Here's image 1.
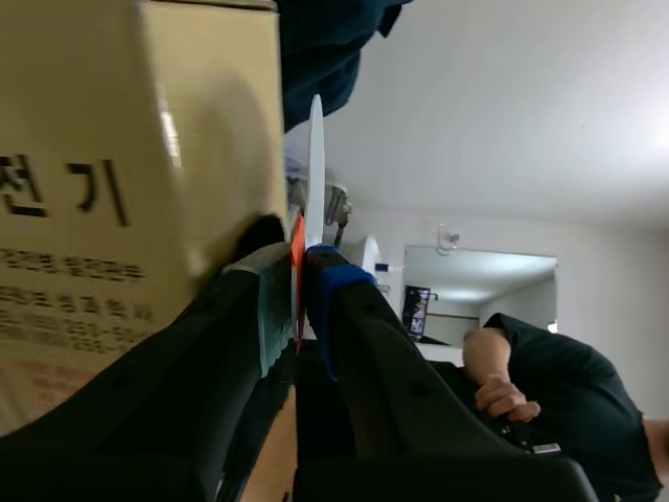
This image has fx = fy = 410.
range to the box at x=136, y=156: 4 inches
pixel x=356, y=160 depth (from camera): 80 inches
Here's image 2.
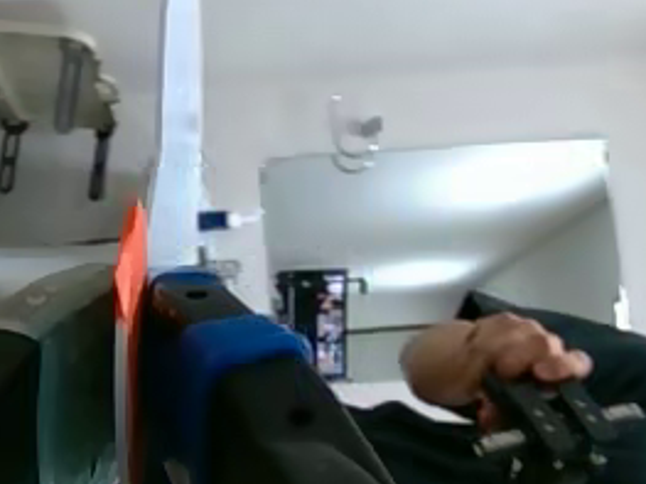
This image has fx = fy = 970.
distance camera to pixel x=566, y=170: 108 inches
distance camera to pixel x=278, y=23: 89 inches
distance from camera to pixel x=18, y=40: 81 inches
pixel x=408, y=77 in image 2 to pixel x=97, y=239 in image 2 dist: 37 inches
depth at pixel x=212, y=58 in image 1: 5 inches
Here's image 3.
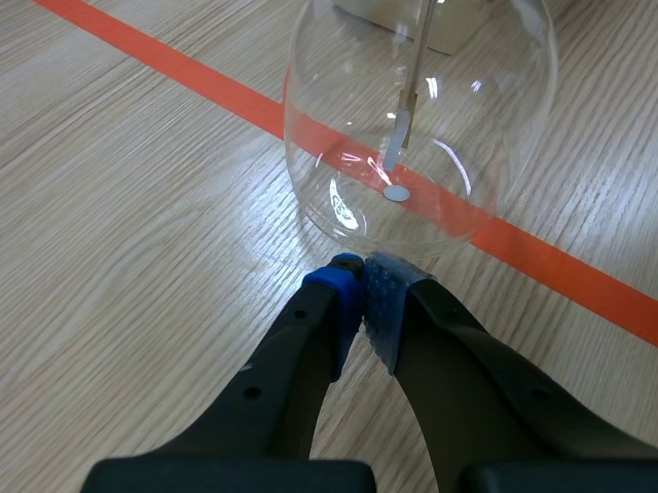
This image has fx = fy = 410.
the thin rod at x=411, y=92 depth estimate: 9 inches
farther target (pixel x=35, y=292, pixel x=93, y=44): Pixel x=93, y=44
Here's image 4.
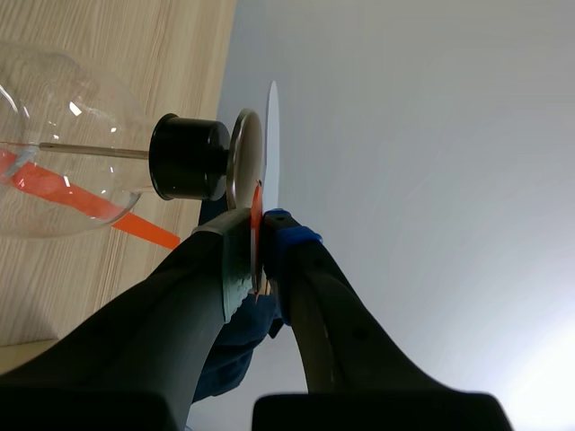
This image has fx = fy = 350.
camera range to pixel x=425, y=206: 30 inches
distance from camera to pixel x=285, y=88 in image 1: 21 inches
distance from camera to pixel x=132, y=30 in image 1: 4 inches
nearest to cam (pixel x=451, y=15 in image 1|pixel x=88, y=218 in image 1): Pixel x=88, y=218 in image 1
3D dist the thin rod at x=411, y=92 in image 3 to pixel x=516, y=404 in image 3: 8 inches
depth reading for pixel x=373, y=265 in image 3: 5 inches
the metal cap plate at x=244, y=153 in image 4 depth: 6 inches
